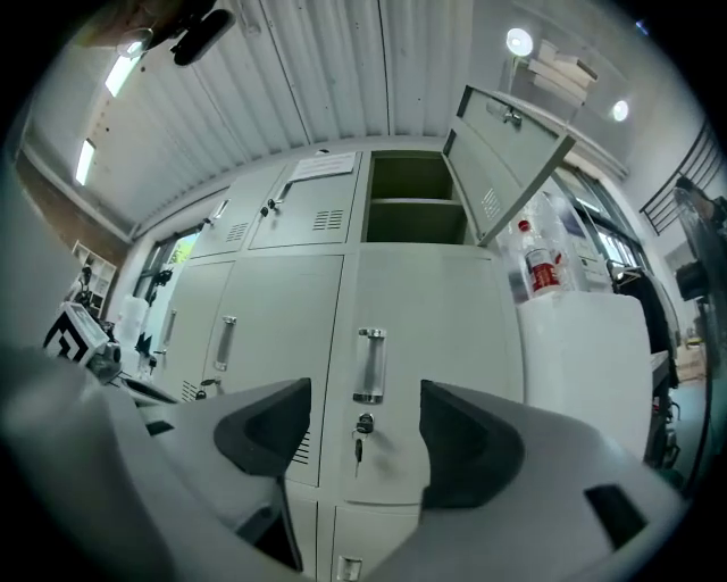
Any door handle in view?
yes
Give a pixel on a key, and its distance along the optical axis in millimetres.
(359, 445), 201 millimetres
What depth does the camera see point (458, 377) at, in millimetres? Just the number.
225
